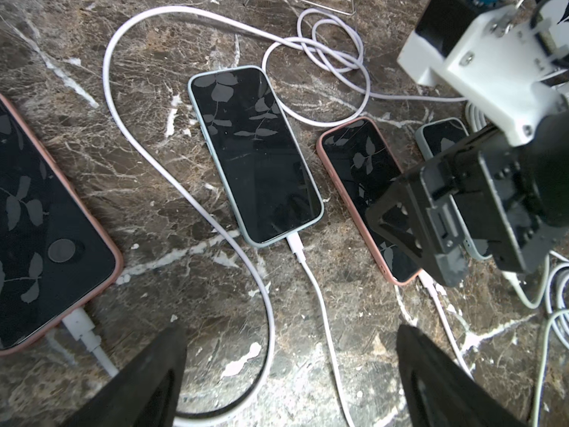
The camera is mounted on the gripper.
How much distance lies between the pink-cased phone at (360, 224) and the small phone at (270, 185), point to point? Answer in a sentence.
My estimate is 8.9 cm.
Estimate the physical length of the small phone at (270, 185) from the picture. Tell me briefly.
Probably 14.9 cm.
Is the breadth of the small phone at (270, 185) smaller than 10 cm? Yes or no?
yes
